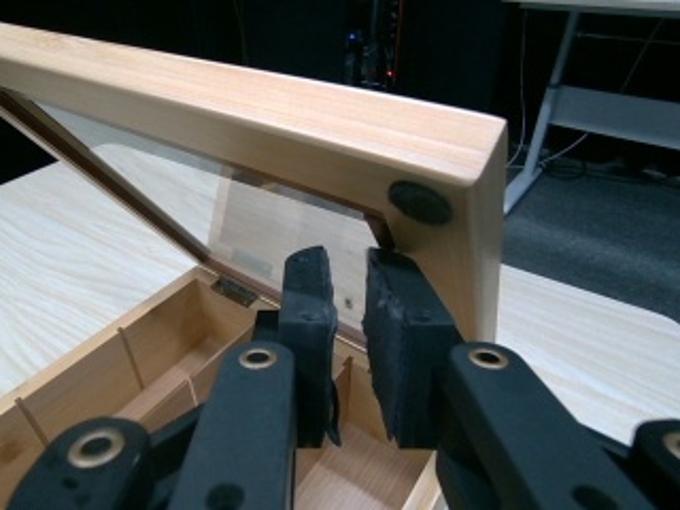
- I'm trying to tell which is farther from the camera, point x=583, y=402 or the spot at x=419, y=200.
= point x=583, y=402
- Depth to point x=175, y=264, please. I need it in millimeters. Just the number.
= 482
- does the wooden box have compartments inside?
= yes, it's split up by thin wooden dividers.
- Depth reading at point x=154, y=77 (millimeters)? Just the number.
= 96
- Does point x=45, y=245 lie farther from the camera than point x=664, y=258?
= No.
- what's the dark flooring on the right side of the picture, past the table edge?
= dark grey carpet
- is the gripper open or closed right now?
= it's slightly open, with a narrow gap between the fingers.
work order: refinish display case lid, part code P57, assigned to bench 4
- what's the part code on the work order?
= P57
